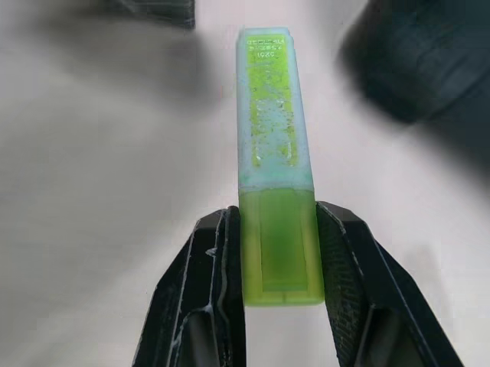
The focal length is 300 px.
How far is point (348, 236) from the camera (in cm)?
6.9
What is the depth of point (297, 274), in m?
0.080
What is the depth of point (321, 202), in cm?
9.0
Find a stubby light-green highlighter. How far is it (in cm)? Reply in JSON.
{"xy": [281, 263], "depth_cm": 8.1}
